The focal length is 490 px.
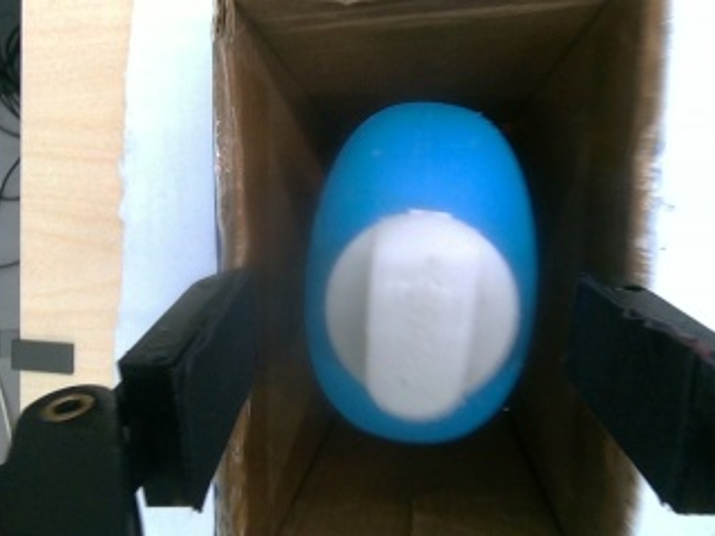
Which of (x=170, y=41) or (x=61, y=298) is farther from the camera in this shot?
(x=61, y=298)

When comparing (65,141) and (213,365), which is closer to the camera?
(213,365)

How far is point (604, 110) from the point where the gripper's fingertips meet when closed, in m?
0.071

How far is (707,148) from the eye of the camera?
253 mm

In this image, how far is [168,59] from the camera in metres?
0.294

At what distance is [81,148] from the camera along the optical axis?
0.320 metres

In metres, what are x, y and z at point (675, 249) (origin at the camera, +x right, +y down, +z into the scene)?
(0.171, -0.010, 0.257)

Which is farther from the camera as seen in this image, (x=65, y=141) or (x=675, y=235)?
(x=65, y=141)

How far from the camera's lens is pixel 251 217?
0.104 metres

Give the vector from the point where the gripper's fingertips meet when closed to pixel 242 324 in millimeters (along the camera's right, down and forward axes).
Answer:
(-31, 3, -26)

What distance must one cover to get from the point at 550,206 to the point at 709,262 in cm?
16.1

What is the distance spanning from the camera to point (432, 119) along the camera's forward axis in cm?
9.6

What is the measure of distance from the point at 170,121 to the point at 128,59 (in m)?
0.049

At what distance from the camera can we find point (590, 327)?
8.6cm

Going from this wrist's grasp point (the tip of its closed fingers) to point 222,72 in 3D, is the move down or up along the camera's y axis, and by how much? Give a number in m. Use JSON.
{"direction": "up", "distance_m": 0.051}

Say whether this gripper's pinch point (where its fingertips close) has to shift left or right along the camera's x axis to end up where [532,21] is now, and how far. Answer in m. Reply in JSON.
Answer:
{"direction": "right", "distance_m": 0.030}

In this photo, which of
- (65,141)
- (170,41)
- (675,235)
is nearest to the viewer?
(675,235)

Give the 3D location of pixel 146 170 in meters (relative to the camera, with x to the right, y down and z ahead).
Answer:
(-0.130, -0.060, 0.299)

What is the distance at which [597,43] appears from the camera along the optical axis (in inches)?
4.93

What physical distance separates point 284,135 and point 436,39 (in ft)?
0.167

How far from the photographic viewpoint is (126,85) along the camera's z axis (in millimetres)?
300

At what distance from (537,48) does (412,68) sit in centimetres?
3.8

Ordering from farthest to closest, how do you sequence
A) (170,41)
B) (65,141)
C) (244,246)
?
1. (65,141)
2. (170,41)
3. (244,246)

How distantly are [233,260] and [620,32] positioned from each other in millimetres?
104

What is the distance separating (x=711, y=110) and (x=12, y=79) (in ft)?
4.098

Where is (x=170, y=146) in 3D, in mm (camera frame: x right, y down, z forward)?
(-114, -74, 296)

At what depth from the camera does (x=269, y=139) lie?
4.86 inches
